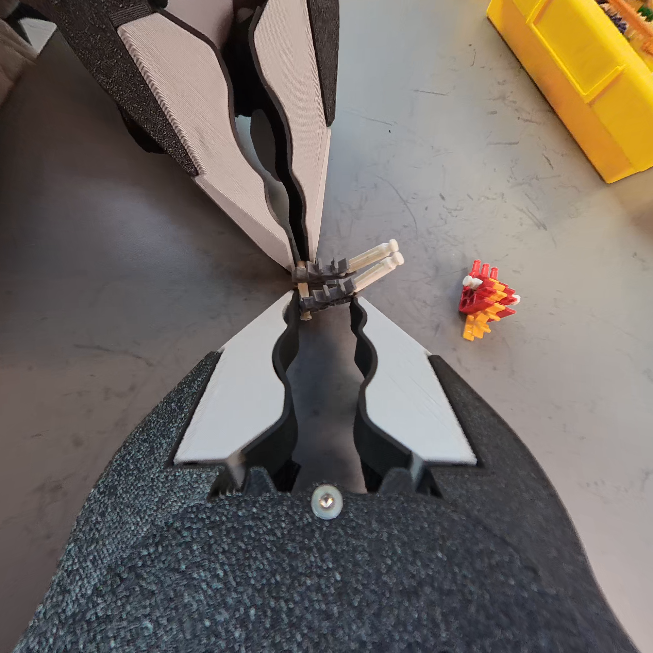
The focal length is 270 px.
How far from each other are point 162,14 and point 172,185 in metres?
0.087

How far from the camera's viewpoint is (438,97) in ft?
0.690

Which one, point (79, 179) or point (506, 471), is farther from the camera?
point (79, 179)

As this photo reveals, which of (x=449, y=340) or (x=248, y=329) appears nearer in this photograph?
(x=248, y=329)

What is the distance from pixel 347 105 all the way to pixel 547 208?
16.3cm

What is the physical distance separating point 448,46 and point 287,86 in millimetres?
217

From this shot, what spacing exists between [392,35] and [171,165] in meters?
0.207

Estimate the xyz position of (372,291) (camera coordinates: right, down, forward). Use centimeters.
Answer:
(2.7, -2.1, 16.3)

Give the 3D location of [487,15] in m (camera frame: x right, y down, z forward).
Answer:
(0.142, -0.274, 0.241)

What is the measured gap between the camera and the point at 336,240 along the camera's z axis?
167mm

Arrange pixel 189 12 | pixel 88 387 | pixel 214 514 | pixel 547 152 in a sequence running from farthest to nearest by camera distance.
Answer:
pixel 547 152
pixel 88 387
pixel 189 12
pixel 214 514

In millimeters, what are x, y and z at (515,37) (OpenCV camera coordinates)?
(156, -238, 226)

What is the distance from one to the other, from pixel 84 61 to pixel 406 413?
0.136 m

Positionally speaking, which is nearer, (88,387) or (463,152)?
(88,387)

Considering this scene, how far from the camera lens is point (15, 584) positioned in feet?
0.351

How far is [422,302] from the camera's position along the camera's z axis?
167mm

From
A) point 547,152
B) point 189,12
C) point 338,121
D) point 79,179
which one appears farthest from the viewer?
point 547,152

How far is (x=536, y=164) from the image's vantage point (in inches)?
8.27

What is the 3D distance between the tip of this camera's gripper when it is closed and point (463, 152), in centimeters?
15.9

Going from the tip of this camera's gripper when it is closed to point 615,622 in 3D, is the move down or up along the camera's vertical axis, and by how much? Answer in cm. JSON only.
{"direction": "down", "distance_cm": 6.0}

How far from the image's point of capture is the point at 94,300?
137 millimetres

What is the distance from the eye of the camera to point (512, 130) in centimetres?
21.5

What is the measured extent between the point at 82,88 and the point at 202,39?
0.450ft

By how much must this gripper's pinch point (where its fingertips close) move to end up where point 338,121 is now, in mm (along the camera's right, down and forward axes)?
(9, -127, 36)

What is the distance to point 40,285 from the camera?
134 mm

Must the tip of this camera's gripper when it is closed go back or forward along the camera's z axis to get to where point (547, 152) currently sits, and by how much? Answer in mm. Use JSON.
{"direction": "forward", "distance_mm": 62}

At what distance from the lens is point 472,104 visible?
21.4 centimetres
